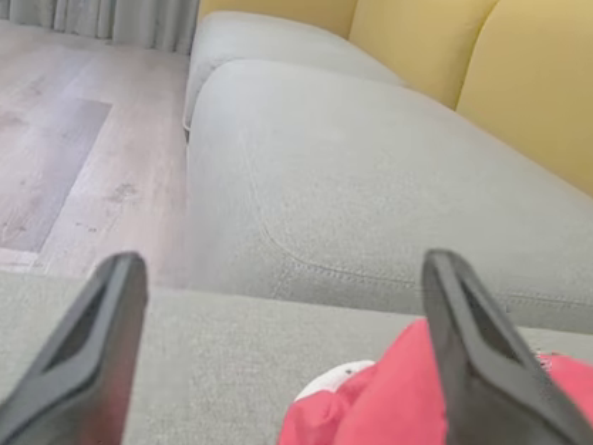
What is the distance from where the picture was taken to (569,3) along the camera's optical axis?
132.4 cm

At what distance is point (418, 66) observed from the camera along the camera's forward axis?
6.328 ft

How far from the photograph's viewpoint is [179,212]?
60.68 inches

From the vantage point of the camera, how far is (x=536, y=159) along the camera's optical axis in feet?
4.251

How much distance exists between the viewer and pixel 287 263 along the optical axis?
0.636 meters

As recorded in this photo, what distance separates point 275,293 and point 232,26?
1670 mm

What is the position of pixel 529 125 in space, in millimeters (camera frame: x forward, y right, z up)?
(1350, 450, 187)

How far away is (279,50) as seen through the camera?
180.1 cm

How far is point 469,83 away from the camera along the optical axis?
1.653 meters

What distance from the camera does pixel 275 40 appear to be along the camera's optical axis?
1955 mm

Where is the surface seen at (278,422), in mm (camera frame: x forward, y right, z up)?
(314, -8, -91)

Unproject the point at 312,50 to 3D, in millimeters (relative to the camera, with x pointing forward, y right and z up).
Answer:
(1949, 44, 482)

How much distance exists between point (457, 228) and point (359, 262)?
0.136 meters

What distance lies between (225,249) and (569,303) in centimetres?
34.4

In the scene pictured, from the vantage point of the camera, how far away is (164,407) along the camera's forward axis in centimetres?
30.8

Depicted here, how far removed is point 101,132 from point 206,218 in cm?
118.8
